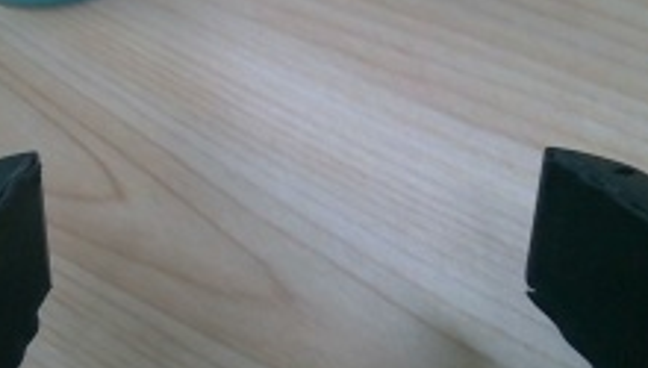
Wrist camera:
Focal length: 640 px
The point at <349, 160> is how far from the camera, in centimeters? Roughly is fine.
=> About 14cm
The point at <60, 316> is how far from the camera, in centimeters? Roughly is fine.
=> About 12cm
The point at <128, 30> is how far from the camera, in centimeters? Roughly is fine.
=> About 15cm
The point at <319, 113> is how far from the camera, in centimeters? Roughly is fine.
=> About 14cm
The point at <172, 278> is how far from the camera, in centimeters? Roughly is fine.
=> About 12cm
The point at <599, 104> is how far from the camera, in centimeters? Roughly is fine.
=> About 15cm
